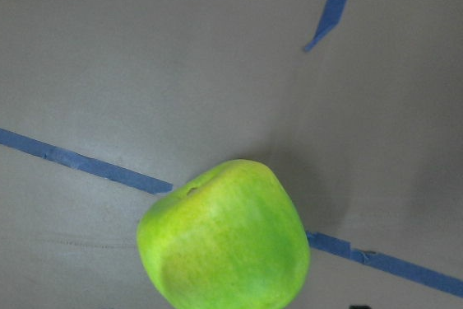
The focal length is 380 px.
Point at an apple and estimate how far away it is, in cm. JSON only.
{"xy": [224, 249], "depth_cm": 16.0}
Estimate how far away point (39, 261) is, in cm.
25.4
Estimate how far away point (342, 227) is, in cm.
22.0
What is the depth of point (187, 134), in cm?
22.4
